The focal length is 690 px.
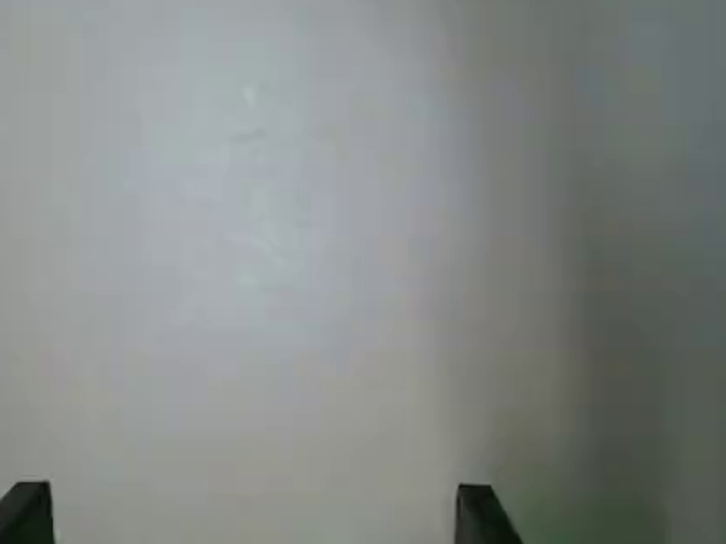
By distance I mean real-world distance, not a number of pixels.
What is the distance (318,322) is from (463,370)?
0.433ft

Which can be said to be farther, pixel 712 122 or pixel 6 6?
pixel 712 122

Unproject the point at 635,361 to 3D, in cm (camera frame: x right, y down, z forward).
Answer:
(22.8, 7.6, 60.3)

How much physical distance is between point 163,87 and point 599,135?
324mm

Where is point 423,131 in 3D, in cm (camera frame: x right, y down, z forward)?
(4.3, -10.4, 51.6)

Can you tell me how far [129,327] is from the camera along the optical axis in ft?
1.867

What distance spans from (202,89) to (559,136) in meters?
0.266

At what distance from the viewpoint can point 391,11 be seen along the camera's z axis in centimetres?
48.1

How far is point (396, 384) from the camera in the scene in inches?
23.71

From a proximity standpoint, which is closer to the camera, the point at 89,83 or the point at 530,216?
the point at 89,83

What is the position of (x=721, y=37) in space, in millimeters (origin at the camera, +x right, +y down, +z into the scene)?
(248, -163, 501)

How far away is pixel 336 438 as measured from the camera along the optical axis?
0.623m

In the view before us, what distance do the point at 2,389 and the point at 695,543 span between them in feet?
2.187

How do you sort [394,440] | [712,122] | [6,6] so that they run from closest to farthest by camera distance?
[6,6] < [712,122] < [394,440]

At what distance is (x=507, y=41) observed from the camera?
49.4cm

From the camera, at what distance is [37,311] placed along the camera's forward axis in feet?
1.835

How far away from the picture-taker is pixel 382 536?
0.671m

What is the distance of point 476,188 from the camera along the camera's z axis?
53.5 cm

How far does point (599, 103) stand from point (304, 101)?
21.4 centimetres

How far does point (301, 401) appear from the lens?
0.605 m

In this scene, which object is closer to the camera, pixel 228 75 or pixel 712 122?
pixel 228 75

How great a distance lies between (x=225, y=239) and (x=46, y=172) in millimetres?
148

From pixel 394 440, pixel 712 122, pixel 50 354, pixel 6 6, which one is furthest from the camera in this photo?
pixel 394 440
